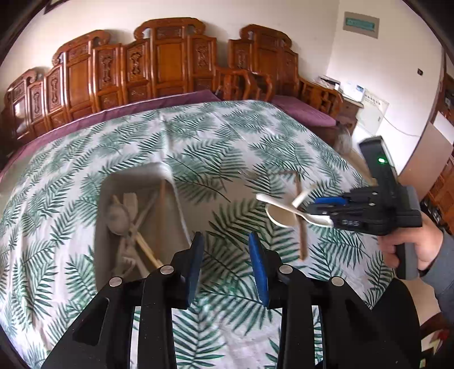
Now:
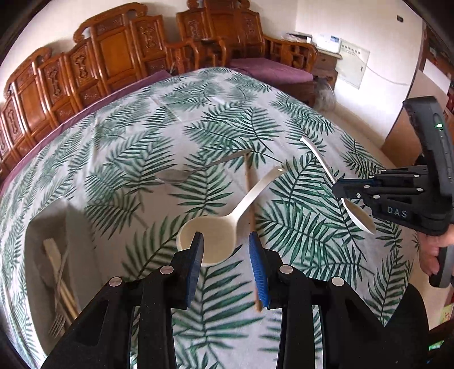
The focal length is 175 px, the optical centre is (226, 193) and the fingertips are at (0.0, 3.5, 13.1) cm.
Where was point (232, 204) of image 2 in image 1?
[288, 199]
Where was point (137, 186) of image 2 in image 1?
[218, 175]
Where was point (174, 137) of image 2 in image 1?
[242, 150]
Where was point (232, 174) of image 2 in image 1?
[285, 182]
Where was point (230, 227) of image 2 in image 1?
[288, 209]
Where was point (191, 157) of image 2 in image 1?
[257, 166]
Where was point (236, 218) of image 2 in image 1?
[294, 207]
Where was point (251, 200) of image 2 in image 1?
[301, 199]
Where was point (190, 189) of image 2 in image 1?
[259, 185]
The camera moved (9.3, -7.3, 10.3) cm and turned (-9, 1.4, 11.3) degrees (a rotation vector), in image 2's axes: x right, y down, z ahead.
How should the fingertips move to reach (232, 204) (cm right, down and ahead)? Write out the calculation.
In image 1: (288, 199)
Lens distortion: too large to triangulate
Depth: about 21.0 cm
Right of the camera = (x - centre x) * depth / focal length = (232 - 226) * 21.0 / 175 = 0.7 cm
Down from the camera = (y - centre y) * depth / focal length = (204 - 193) * 21.0 / 175 = 1.3 cm
From the fingertips = (right, down, depth) - fingertips = (0.7, 1.3, 21.0) - (0.0, 3.5, 13.1) = (0.7, -2.2, 7.9) cm
If I closed now, would that point be between the fingertips? no
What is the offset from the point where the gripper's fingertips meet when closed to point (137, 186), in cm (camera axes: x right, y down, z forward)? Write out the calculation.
In image 1: (218, 175)
Lens distortion: too large to triangulate
Depth: about 22.9 cm
Right of the camera: about -12.9 cm
Down from the camera: about -1.0 cm
From the fingertips = (right, down, depth) - fingertips = (-12.9, -1.0, 22.9) - (0.0, 3.5, 13.1) = (-12.9, -4.5, 9.8) cm
If I closed now, would that point be between the fingertips? no
